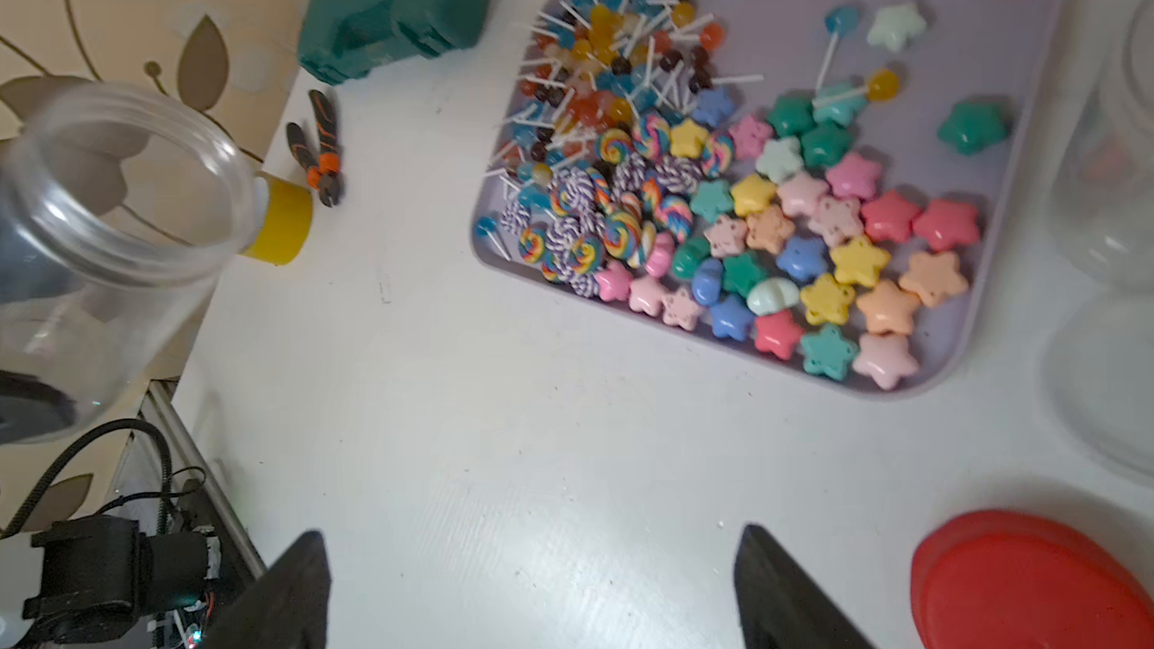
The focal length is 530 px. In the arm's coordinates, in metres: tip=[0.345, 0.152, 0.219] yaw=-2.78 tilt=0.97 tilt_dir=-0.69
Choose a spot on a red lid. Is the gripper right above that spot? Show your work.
Red lid: pixel (1040, 627)
Where the gripper would land: (770, 501)
Offset right in the image: about 0.085 m
Offset up in the image: about -0.031 m
Image right, in the arm's axes = (cos(yaw), sin(yaw)) = (cos(-2.78), sin(-2.78)) = (-0.935, -0.354)
Image up, in the arm's axes = (-sin(yaw), cos(yaw)) = (0.354, -0.935)
Move = offset right * image right + offset up * image up = 0.085 * (-0.935, -0.354) + (-0.031) * (0.354, -0.935) = (-0.090, -0.001) m
Target = tip + move = (0.345, 0.152) + (-0.090, -0.001) = (0.255, 0.151) m
Distance to move = sqrt((-0.090)^2 + (-0.001)^2) = 0.090 m
Lined up (within 0.02 m)? 0.090 >= 0.02, so no
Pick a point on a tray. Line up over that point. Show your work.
Tray: pixel (978, 52)
Where the gripper would land: (770, 501)
Offset right in the image: about 0.118 m
Offset up in the image: about 0.187 m
Image right, in the arm's axes = (cos(yaw), sin(yaw)) = (cos(-2.78), sin(-2.78)) = (-0.935, -0.354)
Image up, in the arm's axes = (-sin(yaw), cos(yaw)) = (0.354, -0.935)
Move = offset right * image right + offset up * image up = 0.118 * (-0.935, -0.354) + 0.187 * (0.354, -0.935) = (-0.044, -0.217) m
Target = tip + move = (0.345, 0.152) + (-0.044, -0.217) = (0.301, -0.065) m
Distance to move = sqrt((-0.044)^2 + (-0.217)^2) = 0.221 m
Already lined up (within 0.02 m)? 0.221 >= 0.02, so no
